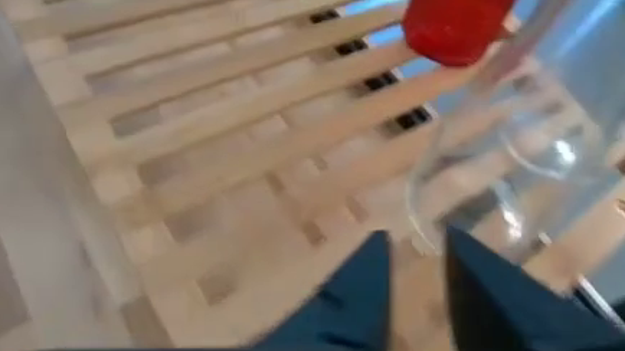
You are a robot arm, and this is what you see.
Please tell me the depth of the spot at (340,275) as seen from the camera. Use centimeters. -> 7.9
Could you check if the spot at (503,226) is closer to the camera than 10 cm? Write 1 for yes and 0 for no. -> 0
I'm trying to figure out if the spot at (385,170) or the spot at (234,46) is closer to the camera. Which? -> spot at (385,170)
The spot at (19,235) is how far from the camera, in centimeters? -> 34.8
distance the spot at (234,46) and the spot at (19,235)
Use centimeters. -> 21.9
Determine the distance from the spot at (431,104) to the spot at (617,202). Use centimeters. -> 10.3
